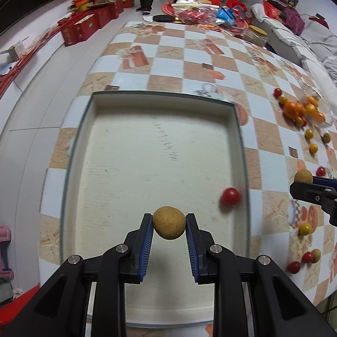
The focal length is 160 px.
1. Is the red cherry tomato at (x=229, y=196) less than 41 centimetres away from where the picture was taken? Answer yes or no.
yes
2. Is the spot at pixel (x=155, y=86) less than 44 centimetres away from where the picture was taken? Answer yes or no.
yes
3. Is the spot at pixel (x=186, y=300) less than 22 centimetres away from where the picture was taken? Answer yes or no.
yes
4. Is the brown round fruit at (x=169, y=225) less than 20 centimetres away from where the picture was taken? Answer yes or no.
yes
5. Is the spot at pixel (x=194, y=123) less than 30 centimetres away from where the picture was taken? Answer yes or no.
yes
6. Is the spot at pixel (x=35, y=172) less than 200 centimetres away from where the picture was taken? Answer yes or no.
yes
